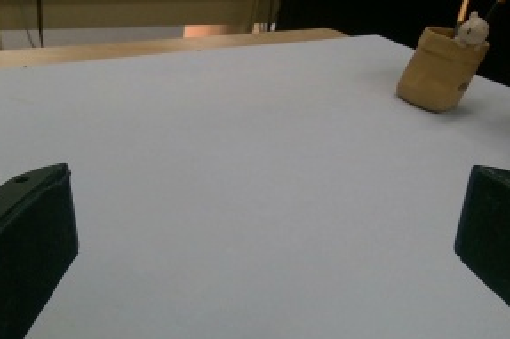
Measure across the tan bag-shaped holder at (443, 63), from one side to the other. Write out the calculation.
Actual span ≈ 6.2 cm
Opposite edges: (415, 55), (467, 81)
Span in pixels = √((467 − 415)² + (81 − 55)²) = 58 px
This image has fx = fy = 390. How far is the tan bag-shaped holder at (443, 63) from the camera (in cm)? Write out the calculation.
Distance = focal length × actual span ÷ span in pixels = 390 × 6.2 ÷ 58 = 41.7 cm
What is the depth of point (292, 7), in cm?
160.4
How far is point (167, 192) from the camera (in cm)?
24.5
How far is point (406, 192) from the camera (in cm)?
29.2
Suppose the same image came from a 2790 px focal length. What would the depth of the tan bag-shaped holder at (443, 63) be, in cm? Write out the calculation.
Distance = focal length × actual span ÷ span in pixels = 2790 × 6.2 ÷ 58 = 298.2 cm
